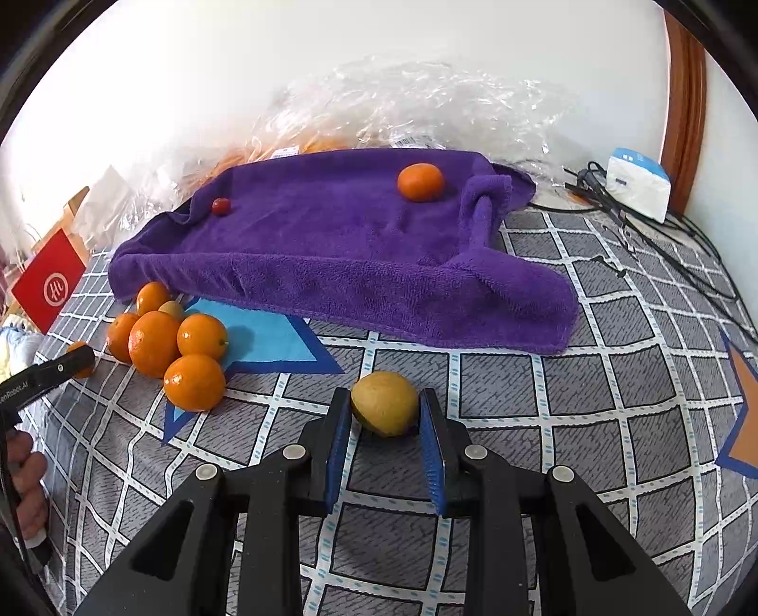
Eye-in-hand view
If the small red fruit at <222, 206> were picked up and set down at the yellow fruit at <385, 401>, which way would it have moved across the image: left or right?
Right
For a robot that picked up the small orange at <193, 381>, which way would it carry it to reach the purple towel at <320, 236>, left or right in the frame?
Right
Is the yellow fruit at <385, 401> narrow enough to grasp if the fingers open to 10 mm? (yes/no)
No
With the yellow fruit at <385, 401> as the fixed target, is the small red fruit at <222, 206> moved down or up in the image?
Down
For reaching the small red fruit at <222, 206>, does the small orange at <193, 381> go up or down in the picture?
Up
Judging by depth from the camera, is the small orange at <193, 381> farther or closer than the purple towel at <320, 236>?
Closer
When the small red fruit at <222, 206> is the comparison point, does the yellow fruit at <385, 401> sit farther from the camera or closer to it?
Closer
